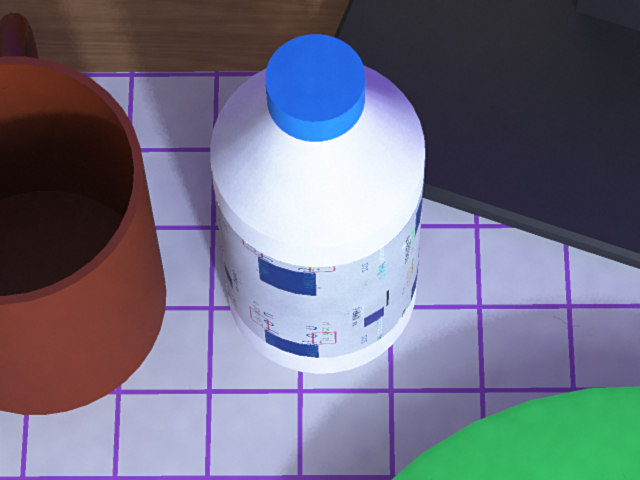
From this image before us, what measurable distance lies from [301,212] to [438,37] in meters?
0.171

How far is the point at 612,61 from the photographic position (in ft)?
2.704

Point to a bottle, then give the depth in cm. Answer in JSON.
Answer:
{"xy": [319, 207], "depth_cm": 68.0}

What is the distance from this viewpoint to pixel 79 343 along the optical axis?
0.732 m

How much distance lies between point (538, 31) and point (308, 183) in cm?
18.7

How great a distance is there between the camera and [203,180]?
32.15 inches

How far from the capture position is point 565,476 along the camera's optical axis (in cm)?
75.2

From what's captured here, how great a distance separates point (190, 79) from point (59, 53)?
5.2cm

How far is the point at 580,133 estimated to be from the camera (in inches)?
31.95

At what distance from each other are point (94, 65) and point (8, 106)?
0.091 metres

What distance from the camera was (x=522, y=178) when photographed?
80.4 cm

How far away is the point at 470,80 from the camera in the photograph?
32.35 inches

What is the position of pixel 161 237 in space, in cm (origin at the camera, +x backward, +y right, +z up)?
(-80.7, -5.8, 0.1)

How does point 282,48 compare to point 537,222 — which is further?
point 537,222

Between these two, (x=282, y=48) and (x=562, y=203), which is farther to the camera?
(x=562, y=203)

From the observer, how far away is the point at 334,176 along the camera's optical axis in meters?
0.675

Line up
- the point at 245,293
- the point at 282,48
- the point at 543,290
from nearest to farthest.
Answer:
1. the point at 282,48
2. the point at 245,293
3. the point at 543,290

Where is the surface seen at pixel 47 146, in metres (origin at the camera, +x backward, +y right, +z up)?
(-0.779, -0.096, 0.033)
